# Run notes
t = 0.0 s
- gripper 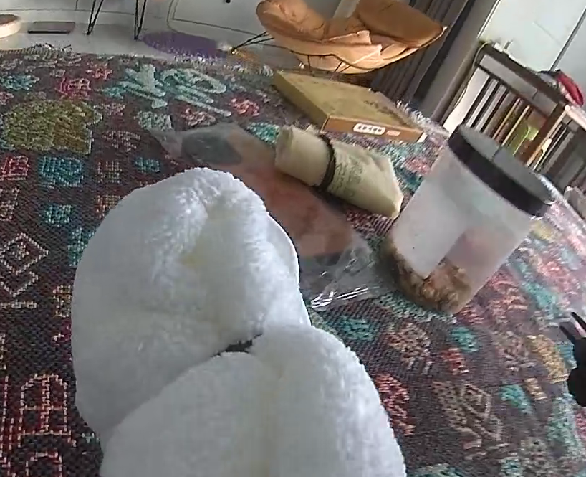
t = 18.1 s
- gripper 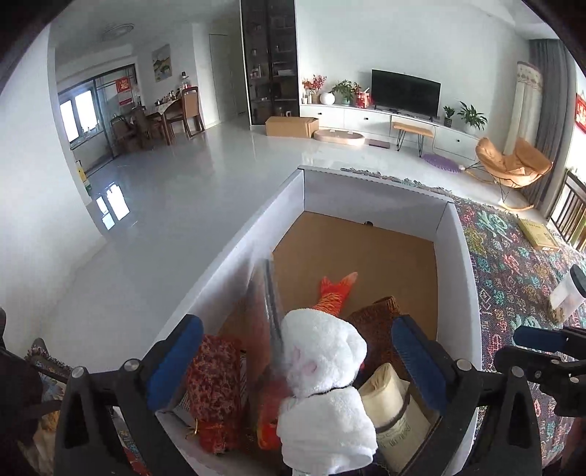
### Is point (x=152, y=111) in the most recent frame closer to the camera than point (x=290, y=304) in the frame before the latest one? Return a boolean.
false

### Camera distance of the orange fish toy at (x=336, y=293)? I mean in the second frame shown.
~305 millimeters

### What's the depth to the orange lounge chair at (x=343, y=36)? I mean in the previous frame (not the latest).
~1809 millimeters

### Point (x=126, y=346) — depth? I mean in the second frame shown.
~862 millimeters

